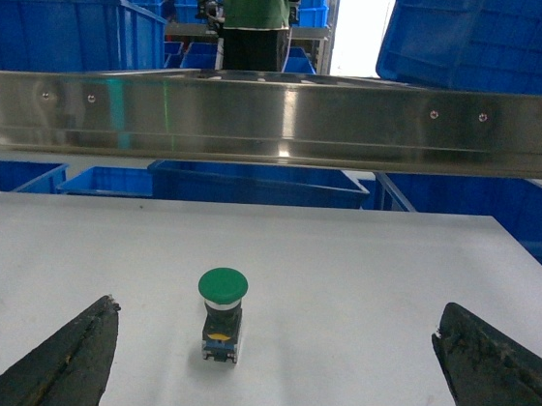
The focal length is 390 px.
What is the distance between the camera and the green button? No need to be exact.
Its depth is about 30 cm.

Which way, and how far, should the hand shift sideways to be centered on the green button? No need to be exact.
Roughly 3 cm left for the green button.

